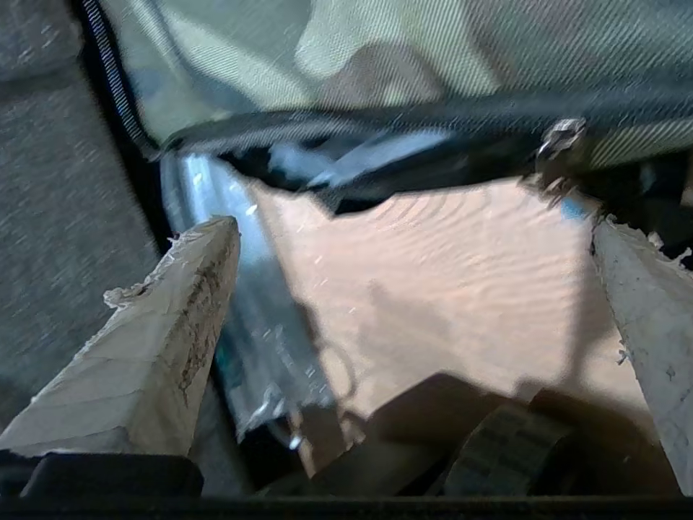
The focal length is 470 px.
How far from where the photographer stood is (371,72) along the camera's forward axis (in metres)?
0.148

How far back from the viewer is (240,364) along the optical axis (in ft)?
2.122

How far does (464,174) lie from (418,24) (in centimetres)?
4.6

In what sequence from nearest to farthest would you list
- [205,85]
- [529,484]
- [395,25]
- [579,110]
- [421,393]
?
[579,110]
[395,25]
[205,85]
[529,484]
[421,393]

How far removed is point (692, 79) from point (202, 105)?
19.5 centimetres

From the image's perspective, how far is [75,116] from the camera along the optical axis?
51.4 centimetres

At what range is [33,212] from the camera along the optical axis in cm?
50.2

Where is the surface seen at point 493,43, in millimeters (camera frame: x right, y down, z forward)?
(37, -55, 116)

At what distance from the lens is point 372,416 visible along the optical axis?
586mm

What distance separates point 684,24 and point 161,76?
224mm

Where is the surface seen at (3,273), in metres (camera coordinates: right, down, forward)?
(-0.347, 0.014, 0.495)

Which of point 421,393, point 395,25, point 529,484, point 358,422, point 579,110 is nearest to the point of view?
point 579,110

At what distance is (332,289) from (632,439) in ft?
1.053

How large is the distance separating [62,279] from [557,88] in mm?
558

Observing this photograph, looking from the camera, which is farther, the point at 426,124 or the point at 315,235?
the point at 315,235

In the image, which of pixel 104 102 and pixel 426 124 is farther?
pixel 104 102

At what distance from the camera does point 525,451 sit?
303mm

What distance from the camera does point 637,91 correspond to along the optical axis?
9.8cm

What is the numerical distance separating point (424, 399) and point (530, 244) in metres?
0.236

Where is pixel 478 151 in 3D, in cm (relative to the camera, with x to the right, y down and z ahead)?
(3.9, -3.2, 13.6)

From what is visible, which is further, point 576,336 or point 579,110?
point 576,336

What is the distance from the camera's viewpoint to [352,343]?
549 mm

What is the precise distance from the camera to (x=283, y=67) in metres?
0.176
